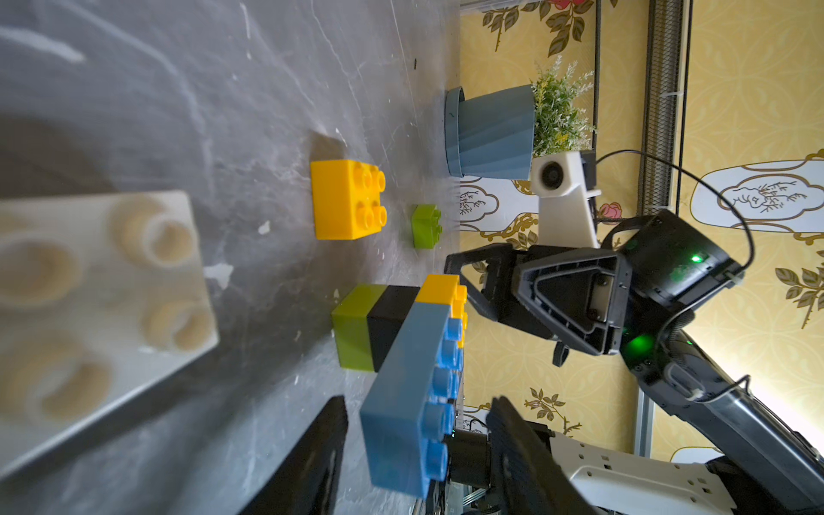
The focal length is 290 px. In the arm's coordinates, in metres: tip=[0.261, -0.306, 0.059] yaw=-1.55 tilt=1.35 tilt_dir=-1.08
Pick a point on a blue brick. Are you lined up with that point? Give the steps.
Blue brick: at (407, 413)
Where the gripper would land, going straight down: (280, 394)
Error right in the image: about -0.009 m (as if seen from straight overhead; perspective puts the point's pixel right of the landing spot)
Error up in the image: about 0.005 m (as if seen from straight overhead; perspective puts the point's pixel below the landing spot)
Image right, in the arm's axes = (cos(yaw), sin(yaw)) = (cos(-1.55), sin(-1.55)) = (0.021, -1.000)
Image up, in the arm's axes = (-sin(yaw), cos(yaw)) = (1.000, 0.021)
Move = error right * image right + error up * image up = -0.009 * (0.021, -1.000) + 0.005 * (1.000, 0.021) = (0.005, 0.009) m
Target = tip + move = (0.261, -0.306) + (0.005, 0.009) = (0.266, -0.297) m
Distance to move = sqrt(0.005^2 + 0.009^2) = 0.010 m
Lined up (within 0.02 m)? 0.010 < 0.02, so yes
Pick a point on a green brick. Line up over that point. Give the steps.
Green brick: at (350, 313)
Where the gripper would land, going straight down: (280, 394)
Error right in the image: about 0.036 m
Error up in the image: about 0.021 m
Image right, in the arm's axes = (cos(yaw), sin(yaw)) = (cos(-1.55), sin(-1.55)) = (0.021, -1.000)
Image up, in the arm's axes = (-sin(yaw), cos(yaw)) = (1.000, 0.021)
Move = error right * image right + error up * image up = 0.036 * (0.021, -1.000) + 0.021 * (1.000, 0.021) = (0.022, -0.036) m
Target = tip + move = (0.261, -0.306) + (0.022, -0.036) = (0.283, -0.342) m
Distance to move = sqrt(0.022^2 + (-0.036)^2) = 0.042 m
Already lined up (within 0.02 m)? 0.042 >= 0.02, so no
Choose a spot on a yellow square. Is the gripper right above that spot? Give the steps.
Yellow square: at (347, 183)
Where the gripper would land, going straight down: (280, 394)
Error right in the image: about 0.018 m
Error up in the image: about 0.077 m
Image right, in the arm's axes = (cos(yaw), sin(yaw)) = (cos(-1.55), sin(-1.55)) = (0.021, -1.000)
Image up, in the arm's axes = (-sin(yaw), cos(yaw)) = (1.000, 0.021)
Move = error right * image right + error up * image up = 0.018 * (0.021, -1.000) + 0.077 * (1.000, 0.021) = (0.077, -0.016) m
Target = tip + move = (0.261, -0.306) + (0.077, -0.016) = (0.338, -0.322) m
Distance to move = sqrt(0.077^2 + (-0.016)^2) = 0.079 m
Lined up (within 0.02 m)? 0.079 >= 0.02, so no
